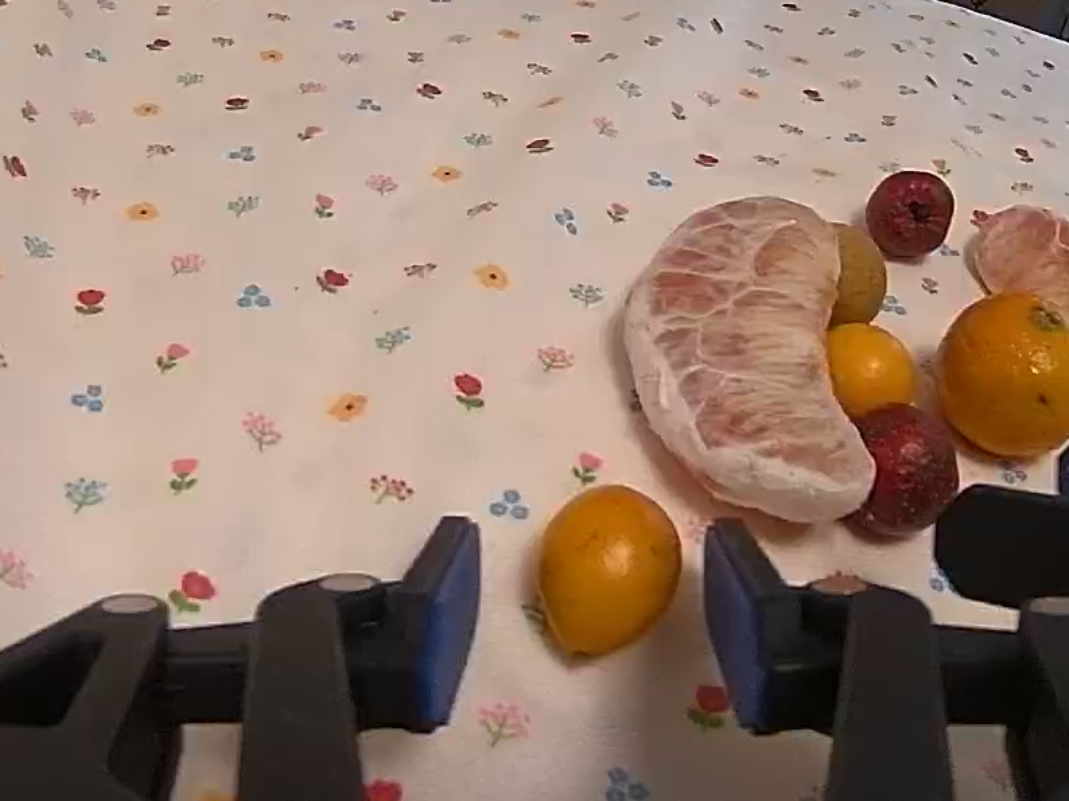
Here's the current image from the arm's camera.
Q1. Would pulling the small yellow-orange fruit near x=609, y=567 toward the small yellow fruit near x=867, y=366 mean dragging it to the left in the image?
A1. No

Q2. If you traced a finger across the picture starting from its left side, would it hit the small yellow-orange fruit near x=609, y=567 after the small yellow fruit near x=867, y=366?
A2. No

